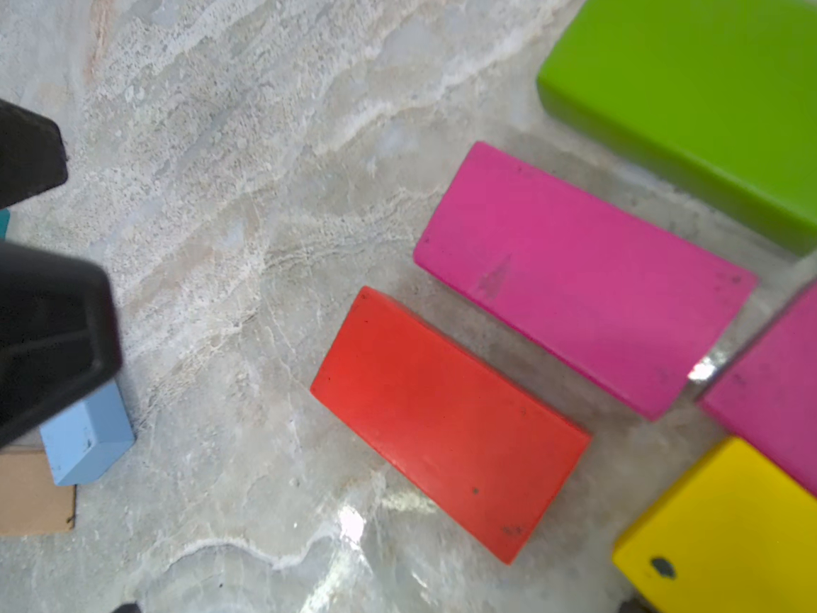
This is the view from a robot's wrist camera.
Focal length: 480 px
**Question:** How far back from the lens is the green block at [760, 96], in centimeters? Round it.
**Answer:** 8cm

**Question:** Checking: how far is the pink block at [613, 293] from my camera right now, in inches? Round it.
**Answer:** 4in

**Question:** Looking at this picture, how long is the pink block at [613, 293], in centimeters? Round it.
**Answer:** 6cm

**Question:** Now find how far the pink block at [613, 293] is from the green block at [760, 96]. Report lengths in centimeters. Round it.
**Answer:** 4cm

